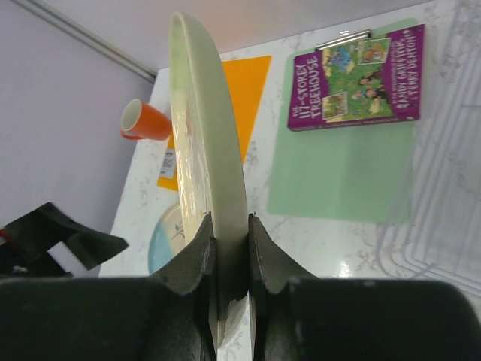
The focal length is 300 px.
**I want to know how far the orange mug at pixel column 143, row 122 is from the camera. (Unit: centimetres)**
~68.3 centimetres

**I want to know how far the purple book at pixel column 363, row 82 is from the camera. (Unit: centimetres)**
~43.0 centimetres

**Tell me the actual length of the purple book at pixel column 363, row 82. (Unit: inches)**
~7.5 inches

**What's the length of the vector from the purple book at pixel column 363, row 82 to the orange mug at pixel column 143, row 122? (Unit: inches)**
~18.9 inches

